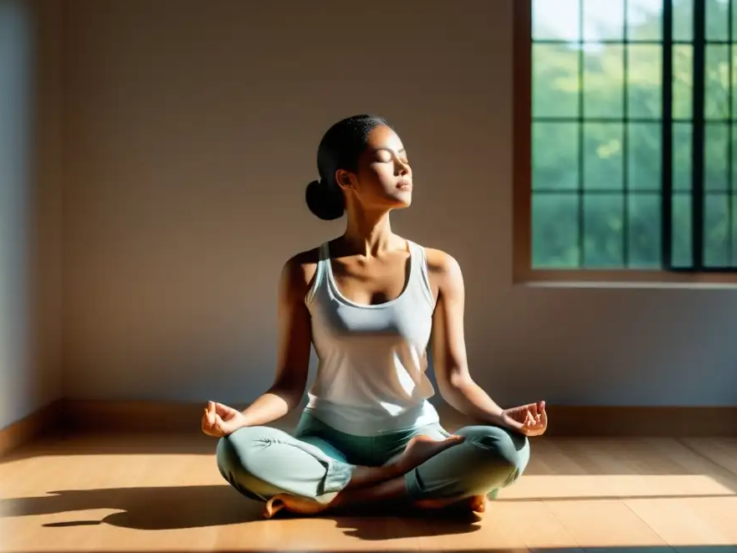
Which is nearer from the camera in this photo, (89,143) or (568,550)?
(568,550)

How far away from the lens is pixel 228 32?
4.01 metres

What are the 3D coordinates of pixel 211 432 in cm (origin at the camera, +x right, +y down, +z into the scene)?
(-37, 37, 244)

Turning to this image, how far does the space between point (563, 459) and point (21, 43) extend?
7.81 feet

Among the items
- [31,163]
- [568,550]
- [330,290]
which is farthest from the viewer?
[31,163]

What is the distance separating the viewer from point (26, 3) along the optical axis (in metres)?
3.63

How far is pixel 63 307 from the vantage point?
13.3ft

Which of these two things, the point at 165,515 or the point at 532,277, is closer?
the point at 165,515

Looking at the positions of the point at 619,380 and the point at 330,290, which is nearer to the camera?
the point at 330,290

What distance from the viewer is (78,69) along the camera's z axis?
4.03 meters

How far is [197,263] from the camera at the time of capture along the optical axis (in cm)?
403

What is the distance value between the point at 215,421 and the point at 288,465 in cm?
23

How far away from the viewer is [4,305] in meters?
3.50

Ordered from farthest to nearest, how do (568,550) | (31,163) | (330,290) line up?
(31,163), (330,290), (568,550)

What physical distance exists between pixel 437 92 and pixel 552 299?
930 mm

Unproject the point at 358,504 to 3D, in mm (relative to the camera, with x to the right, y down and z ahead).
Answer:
(-26, 589, 2648)

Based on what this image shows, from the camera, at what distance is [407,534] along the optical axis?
95.9 inches

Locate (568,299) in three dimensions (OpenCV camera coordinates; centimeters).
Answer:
(78, 9, 399)

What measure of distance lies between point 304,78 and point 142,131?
2.20 feet

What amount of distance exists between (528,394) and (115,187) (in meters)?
1.82

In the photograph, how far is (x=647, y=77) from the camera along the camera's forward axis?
163 inches

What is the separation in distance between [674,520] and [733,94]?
216cm

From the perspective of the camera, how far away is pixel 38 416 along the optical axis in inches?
150
